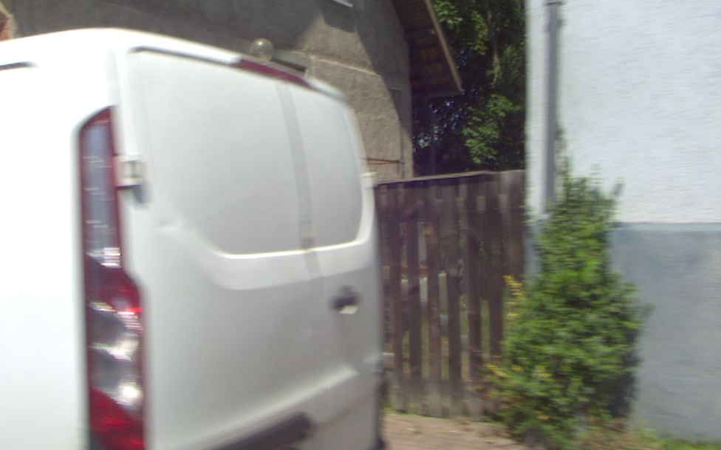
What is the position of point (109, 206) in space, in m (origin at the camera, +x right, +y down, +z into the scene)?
(-0.65, -0.04, 1.82)

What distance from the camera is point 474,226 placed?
16.6ft

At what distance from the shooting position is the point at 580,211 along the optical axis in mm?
4662

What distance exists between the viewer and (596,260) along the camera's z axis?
4.54 meters

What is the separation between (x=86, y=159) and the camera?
5.95 ft

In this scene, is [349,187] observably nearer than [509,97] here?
Yes

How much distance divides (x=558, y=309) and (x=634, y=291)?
1.35ft

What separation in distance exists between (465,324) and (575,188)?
114 centimetres

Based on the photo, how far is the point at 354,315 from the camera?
2673 millimetres

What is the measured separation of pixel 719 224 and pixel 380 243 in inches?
92.5

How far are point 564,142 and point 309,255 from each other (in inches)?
109

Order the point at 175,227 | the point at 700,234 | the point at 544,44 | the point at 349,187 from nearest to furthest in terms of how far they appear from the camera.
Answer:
the point at 175,227 < the point at 349,187 < the point at 700,234 < the point at 544,44

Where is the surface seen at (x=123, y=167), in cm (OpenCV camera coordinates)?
(-62, -15, 183)

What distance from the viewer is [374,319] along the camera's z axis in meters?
2.84

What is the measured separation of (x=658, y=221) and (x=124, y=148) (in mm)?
3503

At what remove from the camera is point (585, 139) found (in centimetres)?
469

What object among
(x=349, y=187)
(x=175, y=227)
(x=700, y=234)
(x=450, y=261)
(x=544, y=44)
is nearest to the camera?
(x=175, y=227)

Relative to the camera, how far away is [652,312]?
174 inches

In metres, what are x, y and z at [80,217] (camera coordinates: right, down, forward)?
(-0.72, -0.02, 1.81)

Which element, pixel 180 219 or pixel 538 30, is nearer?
pixel 180 219

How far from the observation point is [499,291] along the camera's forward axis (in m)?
4.99

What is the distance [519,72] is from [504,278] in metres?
14.9

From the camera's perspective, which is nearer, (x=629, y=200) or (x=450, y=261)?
(x=629, y=200)
